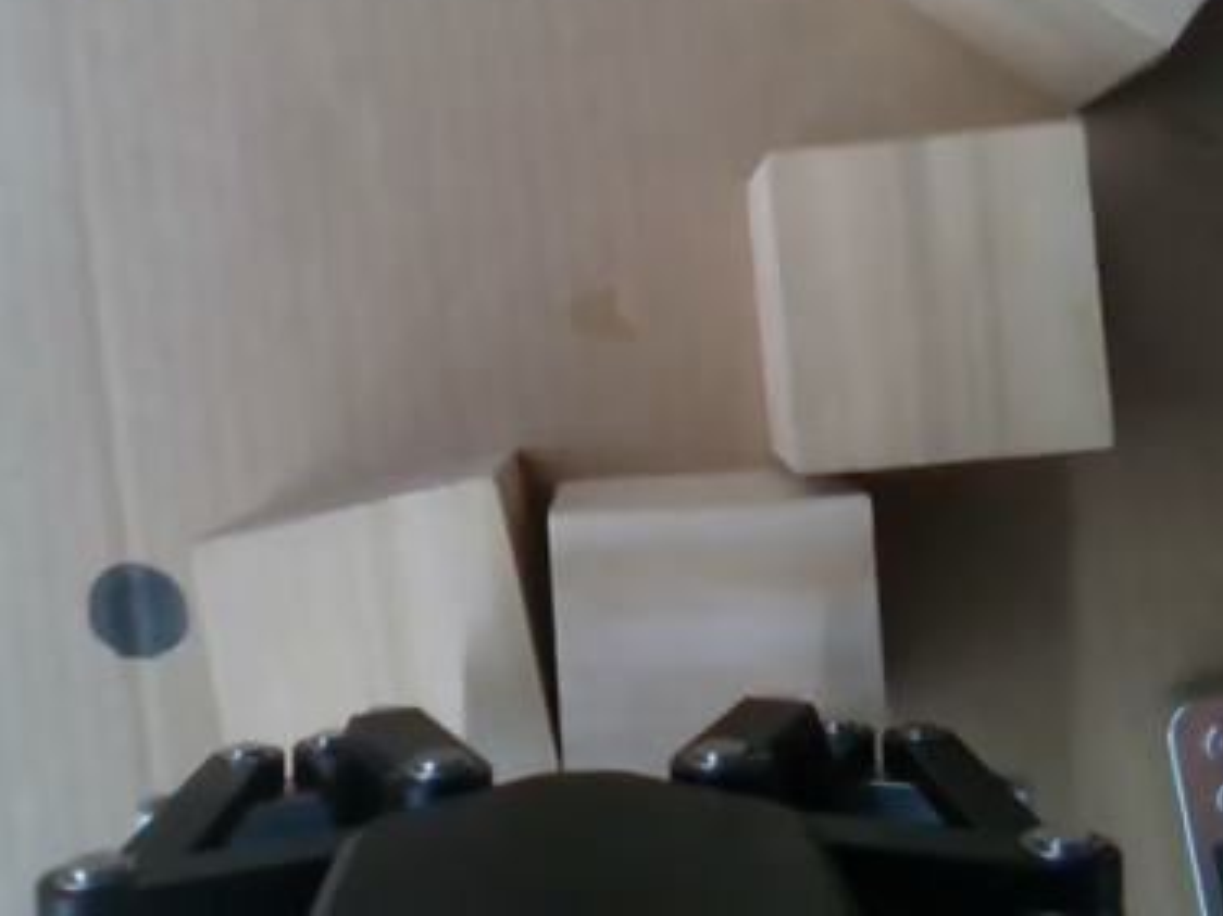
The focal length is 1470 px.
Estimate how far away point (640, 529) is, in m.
0.274
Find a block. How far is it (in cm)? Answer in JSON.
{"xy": [715, 588], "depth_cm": 27.4}
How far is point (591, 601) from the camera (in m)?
0.275
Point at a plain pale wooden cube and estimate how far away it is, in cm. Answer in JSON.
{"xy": [918, 236], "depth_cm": 27.2}
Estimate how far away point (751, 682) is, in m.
0.274
